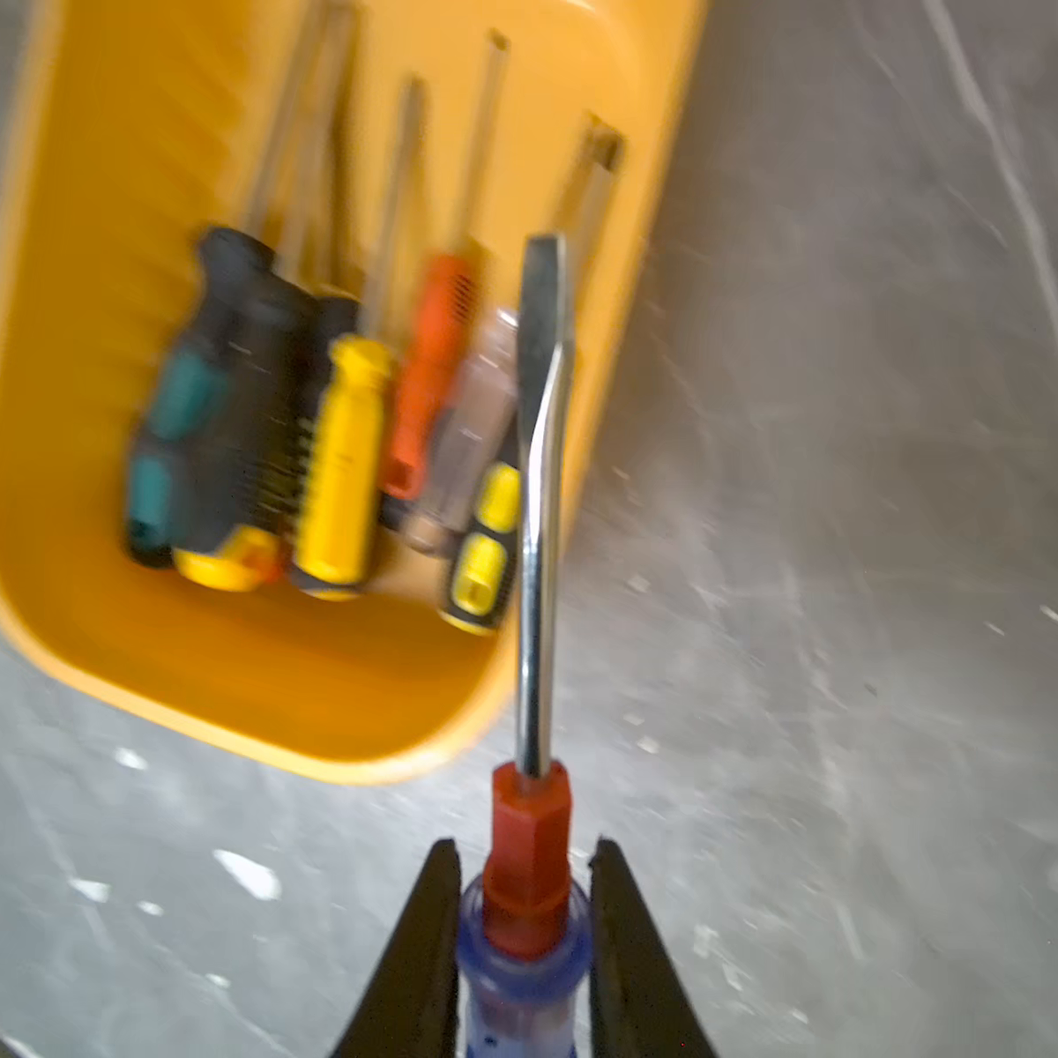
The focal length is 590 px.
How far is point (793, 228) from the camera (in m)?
0.19
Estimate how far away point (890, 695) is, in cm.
19.4
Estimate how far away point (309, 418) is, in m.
0.19
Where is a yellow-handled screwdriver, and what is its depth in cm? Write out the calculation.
Position in the image: (340, 497)
Edge pixels: (325, 598), (410, 78)
Span in the image = √((410 - 325)² + (598 - 78)²) = 527 px
Actual span ≈ 16.8 cm
Depth = focal length × actual span / span in the image = 590 × 16.8 / 527 = 18.8 cm
